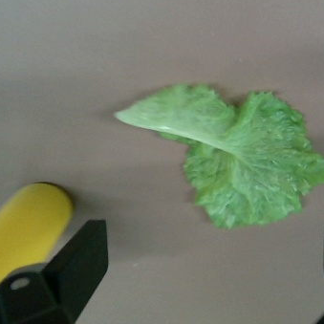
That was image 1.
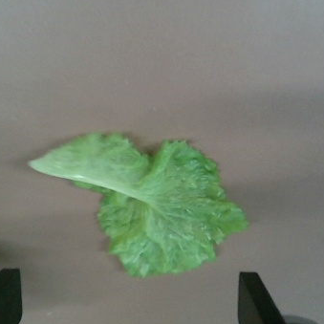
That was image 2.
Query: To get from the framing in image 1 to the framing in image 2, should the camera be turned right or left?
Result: right
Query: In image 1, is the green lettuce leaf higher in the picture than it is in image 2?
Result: yes
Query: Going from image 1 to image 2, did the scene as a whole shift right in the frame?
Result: no
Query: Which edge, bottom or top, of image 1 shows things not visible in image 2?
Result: bottom
